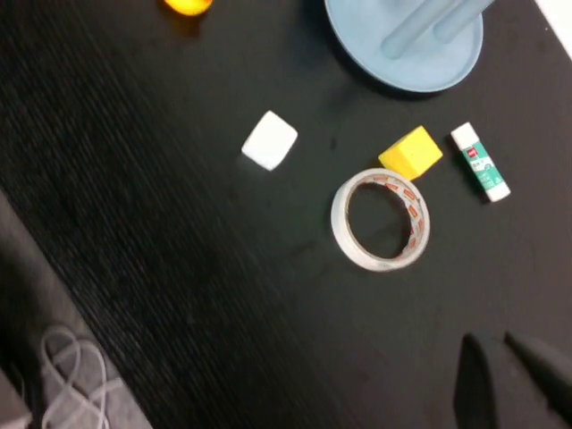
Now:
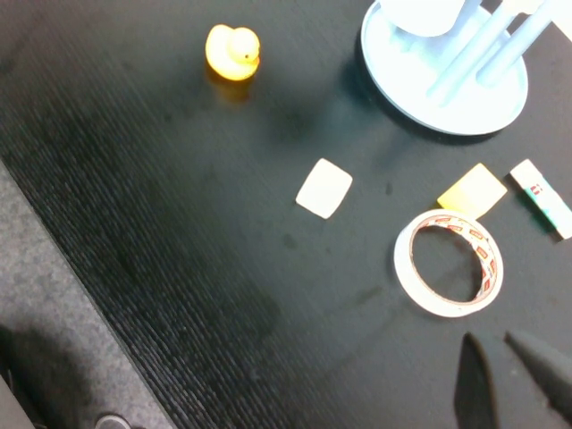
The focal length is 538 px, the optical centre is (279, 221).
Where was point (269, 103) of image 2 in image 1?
[222, 43]
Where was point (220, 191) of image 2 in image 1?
[166, 137]
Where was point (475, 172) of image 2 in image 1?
[415, 135]
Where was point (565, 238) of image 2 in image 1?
[492, 200]
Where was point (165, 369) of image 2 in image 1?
[105, 311]
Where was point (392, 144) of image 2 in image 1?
[343, 97]
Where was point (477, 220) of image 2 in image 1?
[412, 181]
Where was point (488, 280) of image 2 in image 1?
[414, 238]
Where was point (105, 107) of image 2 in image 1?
[47, 36]
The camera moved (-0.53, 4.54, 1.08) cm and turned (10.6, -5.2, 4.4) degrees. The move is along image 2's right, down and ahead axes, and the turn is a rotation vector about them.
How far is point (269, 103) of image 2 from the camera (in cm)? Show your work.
In image 1: (222, 43)
Lens distortion: small
Corrected for the turn = (222, 43) rotated by (-10.6, 5.2, -4.4) degrees = (263, 152)
Parallax in y = 152 - 103 = 49 px
Pixels from centre = 152 - 221 = -69 px
Depth = (focal length * move down - pixels from centre * move ahead) / parallax = (538 * 4.54 - (-69) * 1.08) / 49 = (2442.52 - (-74.52)) / 49 = 2517.04 / 49 = 51.4 cm
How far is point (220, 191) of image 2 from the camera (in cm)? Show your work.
In image 1: (166, 137)
Lens distortion: small
Corrected for the turn = (166, 137) rotated by (-10.6, 5.2, -4.4) degrees = (215, 244)
Parallax in y = 244 - 191 = 53 px
Pixels from centre = 244 - 221 = 23 px
Depth = (focal length * move down - pixels from centre * move ahead) / parallax = (538 * 4.54 - 23 * 1.08) / 53 = (2442.52 - 24.84) / 53 = 2417.68 / 53 = 45.6 cm
